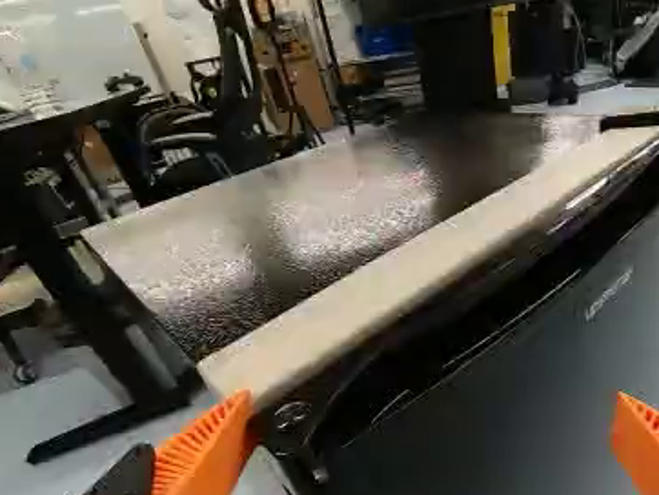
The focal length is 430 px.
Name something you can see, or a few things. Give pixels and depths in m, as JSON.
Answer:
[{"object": "fridge door", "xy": [528, 415], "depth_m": 0.239}, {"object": "hinge-like fitting", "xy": [292, 419], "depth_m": 0.172}]

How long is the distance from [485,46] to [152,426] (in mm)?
3805

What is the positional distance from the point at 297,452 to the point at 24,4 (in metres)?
5.202

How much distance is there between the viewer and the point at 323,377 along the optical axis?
18.9 centimetres

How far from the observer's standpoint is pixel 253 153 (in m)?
1.654

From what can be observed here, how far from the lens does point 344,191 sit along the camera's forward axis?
15.59 inches

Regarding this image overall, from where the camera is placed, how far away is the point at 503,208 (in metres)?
0.285

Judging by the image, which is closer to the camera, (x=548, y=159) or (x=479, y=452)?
(x=479, y=452)

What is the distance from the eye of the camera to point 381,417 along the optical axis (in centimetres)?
17.6

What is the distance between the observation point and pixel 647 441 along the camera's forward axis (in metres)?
0.122

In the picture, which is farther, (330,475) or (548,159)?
(548,159)

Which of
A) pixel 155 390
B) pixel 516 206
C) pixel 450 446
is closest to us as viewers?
pixel 450 446

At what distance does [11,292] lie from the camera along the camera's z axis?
8.169 feet

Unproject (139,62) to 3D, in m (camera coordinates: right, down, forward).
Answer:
(-1.633, -1.627, 4.738)

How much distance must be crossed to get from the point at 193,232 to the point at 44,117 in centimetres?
68.5

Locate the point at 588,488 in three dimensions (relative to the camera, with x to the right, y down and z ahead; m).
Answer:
(0.234, 0.222, 0.333)

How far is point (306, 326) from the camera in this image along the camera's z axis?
220 mm

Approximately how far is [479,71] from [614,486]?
4.129m
